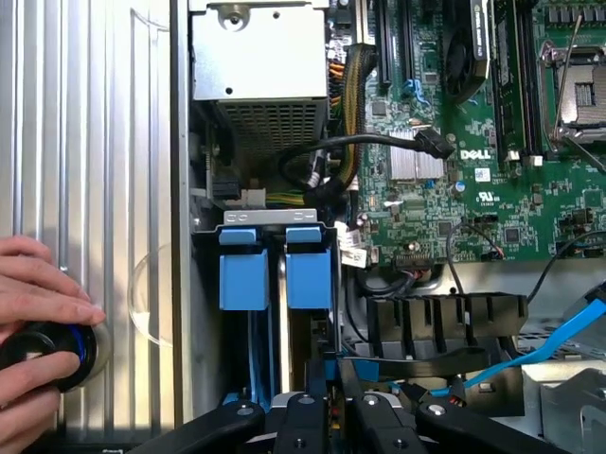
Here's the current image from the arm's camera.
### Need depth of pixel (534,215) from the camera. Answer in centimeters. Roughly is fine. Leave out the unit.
32

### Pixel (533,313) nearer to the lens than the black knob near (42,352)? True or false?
False.

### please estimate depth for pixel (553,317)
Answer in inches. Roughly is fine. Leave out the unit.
13

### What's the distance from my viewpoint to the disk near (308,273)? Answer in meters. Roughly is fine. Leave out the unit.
0.18

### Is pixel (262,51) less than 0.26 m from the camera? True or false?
True.

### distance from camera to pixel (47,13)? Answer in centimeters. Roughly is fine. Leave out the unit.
35

